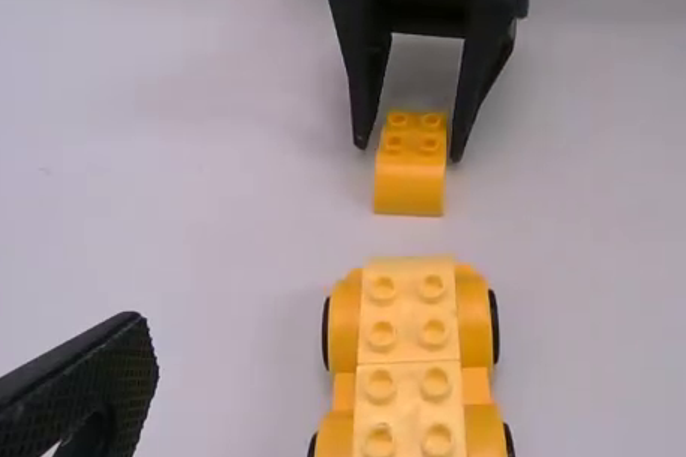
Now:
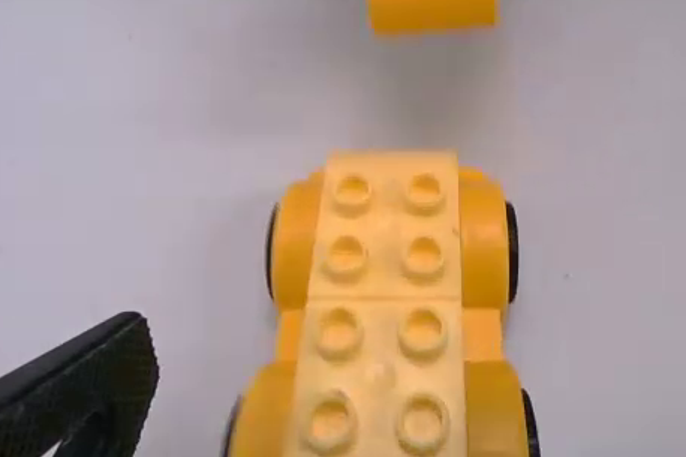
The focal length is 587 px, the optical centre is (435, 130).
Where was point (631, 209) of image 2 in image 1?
[583, 289]
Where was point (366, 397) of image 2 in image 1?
[401, 426]
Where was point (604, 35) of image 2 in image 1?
[562, 150]
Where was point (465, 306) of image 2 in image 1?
[462, 365]
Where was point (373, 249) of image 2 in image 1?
[400, 328]
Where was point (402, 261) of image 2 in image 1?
[419, 336]
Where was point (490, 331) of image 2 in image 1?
[480, 383]
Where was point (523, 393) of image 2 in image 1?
[504, 425]
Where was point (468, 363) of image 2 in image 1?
[465, 405]
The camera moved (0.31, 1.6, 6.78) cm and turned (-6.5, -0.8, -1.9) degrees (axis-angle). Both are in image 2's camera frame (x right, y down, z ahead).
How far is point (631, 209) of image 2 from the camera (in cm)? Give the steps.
Same point in image 1: (583, 289)
Lens distortion: small
Corrected for the turn = (583, 289) rotated by (6.5, 0.8, 1.9) degrees = (584, 225)
Shift in x = 584 - 631 = -47 px
Pixels from centre = 584 - 435 = 149 px
Depth = (focal length * move right - pixels from centre * move ahead) / shift = (587 * 0.31 - 149 * 6.78) / (-47) = (181.97 - 1010.22) / (-47) = -828.25 / (-47) = 17.6 cm
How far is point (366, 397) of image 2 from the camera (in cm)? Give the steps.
Same point in image 1: (401, 426)
Lens distortion: small
Corrected for the turn = (401, 426) rotated by (6.5, 0.8, 1.9) degrees = (402, 345)
Shift in y = 345 - 397 = -52 px
Pixels from centre = 345 - 130 = 215 px
Depth = (focal length * move down - pixels from centre * move ahead) / shift = (587 * 1.6 - 215 * 6.78) / (-52) = (939.2 - 1457.7) / (-52) = -518.5 / (-52) = 10.0 cm
